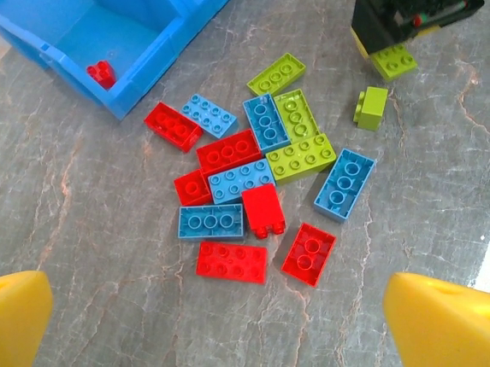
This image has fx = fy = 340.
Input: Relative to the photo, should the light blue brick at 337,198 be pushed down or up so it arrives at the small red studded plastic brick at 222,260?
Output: down
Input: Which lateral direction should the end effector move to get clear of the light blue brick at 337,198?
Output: left
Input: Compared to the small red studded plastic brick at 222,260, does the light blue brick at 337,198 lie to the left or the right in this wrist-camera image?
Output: right
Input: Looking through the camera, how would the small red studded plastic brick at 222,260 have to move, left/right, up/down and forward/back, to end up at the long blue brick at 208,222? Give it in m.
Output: left: 0.014; up: 0.032; forward: 0.022
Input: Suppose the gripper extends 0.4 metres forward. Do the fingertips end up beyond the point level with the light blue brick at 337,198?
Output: Yes
